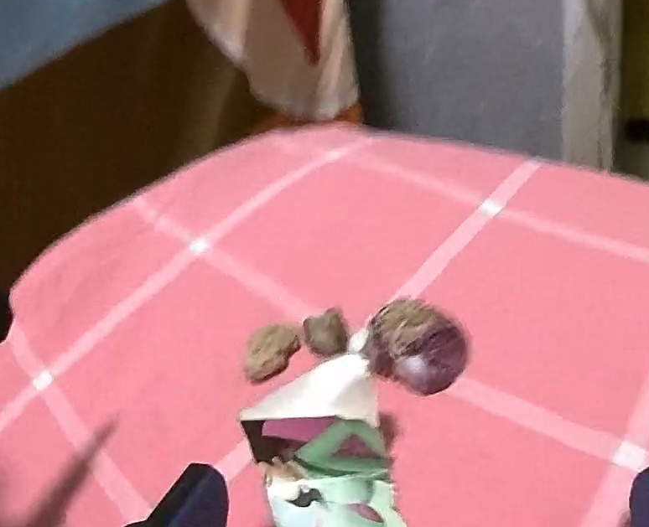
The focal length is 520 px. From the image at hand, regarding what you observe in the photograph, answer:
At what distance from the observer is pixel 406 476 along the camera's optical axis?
14.1 centimetres

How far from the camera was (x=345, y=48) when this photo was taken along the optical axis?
493mm

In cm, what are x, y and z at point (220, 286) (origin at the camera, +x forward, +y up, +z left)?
(23.3, -1.0, 4.7)

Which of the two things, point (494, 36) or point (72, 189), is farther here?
point (494, 36)

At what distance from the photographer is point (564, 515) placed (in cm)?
11.6

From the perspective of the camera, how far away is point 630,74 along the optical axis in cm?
120.3

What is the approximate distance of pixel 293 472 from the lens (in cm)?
14.4

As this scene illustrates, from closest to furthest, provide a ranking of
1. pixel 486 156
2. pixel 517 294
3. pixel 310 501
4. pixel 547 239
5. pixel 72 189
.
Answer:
1. pixel 310 501
2. pixel 517 294
3. pixel 547 239
4. pixel 486 156
5. pixel 72 189

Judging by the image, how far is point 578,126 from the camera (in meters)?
0.54

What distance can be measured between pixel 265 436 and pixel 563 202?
0.19 m

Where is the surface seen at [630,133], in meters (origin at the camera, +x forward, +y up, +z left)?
(1.307, 0.415, -0.882)

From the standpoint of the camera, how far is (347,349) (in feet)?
0.63

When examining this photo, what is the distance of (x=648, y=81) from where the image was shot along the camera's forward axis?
1178mm

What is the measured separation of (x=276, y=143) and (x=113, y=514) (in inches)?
10.08

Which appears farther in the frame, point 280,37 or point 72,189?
point 280,37

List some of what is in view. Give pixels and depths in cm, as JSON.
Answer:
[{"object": "purple-brown peel", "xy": [421, 343], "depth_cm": 16.9}]

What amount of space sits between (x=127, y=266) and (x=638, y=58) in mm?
1435

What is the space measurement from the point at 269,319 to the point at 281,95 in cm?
31.3
